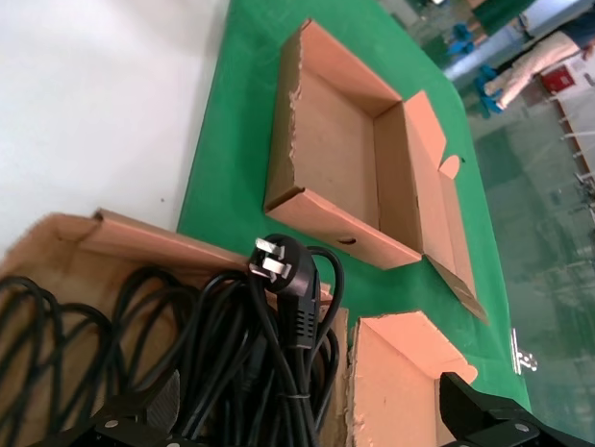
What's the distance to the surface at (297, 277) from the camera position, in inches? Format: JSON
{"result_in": 9.2}
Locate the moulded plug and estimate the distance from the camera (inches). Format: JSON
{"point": [282, 263], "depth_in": 9.2}
